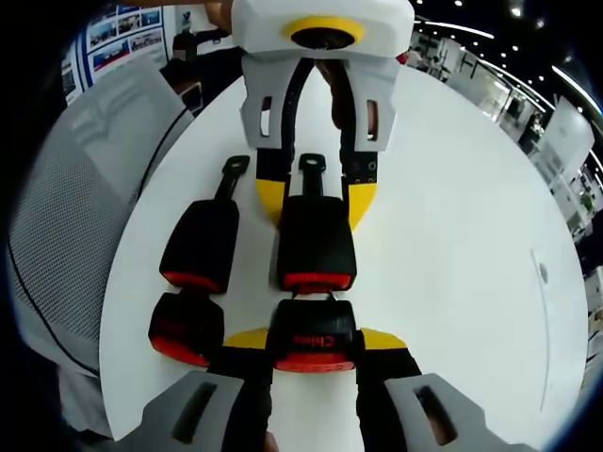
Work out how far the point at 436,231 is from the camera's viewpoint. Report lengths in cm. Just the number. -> 17.9
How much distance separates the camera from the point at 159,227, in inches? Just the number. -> 6.6
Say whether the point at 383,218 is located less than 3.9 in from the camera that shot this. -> no
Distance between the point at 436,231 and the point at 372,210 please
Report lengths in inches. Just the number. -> 3.0
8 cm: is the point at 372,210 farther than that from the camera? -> yes
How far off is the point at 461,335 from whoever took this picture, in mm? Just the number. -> 123
